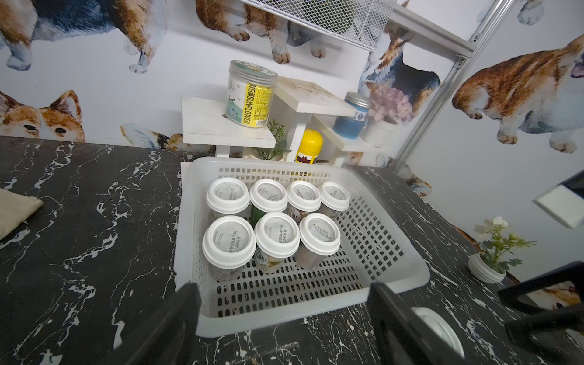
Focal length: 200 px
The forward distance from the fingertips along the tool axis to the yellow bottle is 0.411 meters.
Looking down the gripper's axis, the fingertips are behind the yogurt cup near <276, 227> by 0.191 meters.
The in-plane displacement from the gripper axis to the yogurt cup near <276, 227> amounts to 0.014 meters left and 0.121 meters down.
